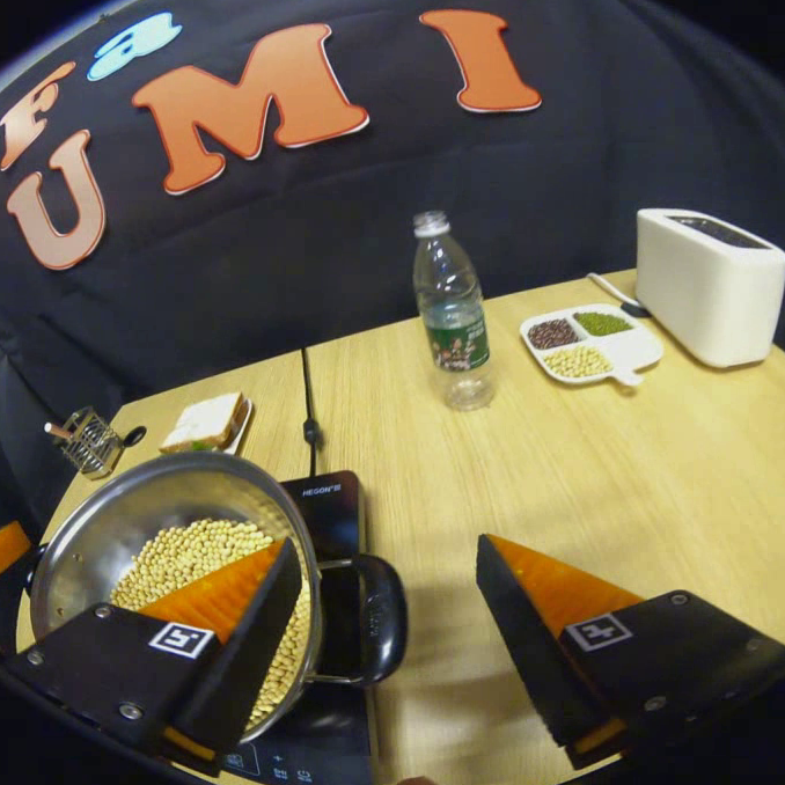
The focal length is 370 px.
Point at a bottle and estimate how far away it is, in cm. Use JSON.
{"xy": [448, 287], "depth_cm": 30.1}
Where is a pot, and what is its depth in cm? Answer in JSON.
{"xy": [185, 488], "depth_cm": 24.4}
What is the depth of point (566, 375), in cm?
36.1
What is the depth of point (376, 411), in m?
0.42
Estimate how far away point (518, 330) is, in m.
0.48
